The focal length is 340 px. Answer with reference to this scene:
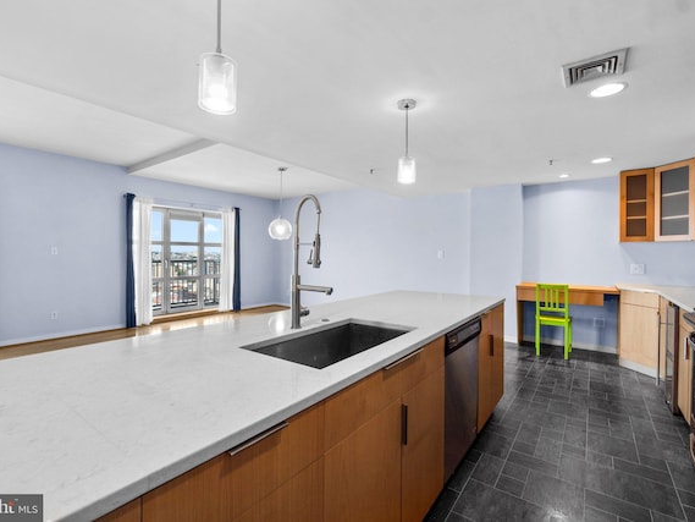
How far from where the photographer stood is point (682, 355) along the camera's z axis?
2397 millimetres

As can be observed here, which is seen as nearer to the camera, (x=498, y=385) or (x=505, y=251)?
(x=498, y=385)

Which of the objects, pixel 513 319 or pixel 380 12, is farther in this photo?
pixel 513 319

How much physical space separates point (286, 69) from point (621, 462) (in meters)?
3.02

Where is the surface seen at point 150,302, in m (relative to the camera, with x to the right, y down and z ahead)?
(-3.28, 0.70, 5.76)

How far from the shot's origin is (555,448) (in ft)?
7.29

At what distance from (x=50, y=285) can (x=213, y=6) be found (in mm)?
4992

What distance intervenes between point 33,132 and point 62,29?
10.6 ft

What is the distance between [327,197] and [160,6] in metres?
5.70

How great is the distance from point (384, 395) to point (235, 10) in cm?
164

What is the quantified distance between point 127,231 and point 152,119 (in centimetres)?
360

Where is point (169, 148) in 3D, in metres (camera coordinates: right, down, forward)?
(-2.27, -1.43, 4.39)

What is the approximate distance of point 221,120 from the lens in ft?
8.41

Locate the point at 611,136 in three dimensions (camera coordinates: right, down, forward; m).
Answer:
(2.20, -1.04, 2.85)

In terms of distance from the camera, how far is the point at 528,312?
4.84 m

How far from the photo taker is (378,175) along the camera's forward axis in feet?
14.1

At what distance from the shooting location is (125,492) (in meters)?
0.54

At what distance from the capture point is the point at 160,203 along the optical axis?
590cm

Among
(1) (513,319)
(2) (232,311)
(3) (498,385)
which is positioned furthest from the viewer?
(2) (232,311)

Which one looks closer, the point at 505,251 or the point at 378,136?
the point at 378,136

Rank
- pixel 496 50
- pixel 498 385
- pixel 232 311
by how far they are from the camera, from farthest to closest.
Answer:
pixel 232 311 → pixel 498 385 → pixel 496 50

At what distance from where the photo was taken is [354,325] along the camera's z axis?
6.42ft

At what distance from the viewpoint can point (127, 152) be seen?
4.56 m
